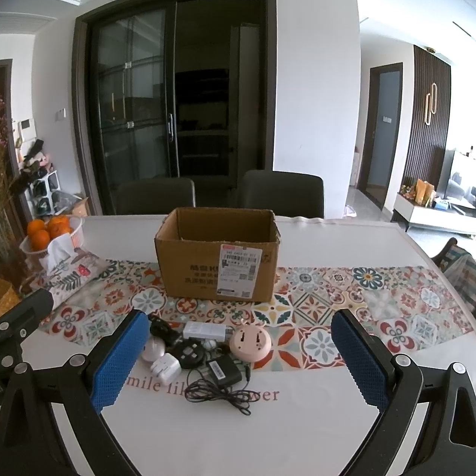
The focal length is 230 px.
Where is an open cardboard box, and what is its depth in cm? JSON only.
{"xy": [217, 263], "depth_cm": 44.0}
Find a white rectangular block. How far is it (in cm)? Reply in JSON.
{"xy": [204, 329], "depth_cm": 40.5}
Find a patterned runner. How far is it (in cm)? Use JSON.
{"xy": [368, 288], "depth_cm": 52.3}
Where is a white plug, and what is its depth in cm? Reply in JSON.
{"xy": [165, 367], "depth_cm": 31.5}
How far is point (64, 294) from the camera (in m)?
0.445
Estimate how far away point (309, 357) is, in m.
0.376
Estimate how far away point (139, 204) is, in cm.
90.3
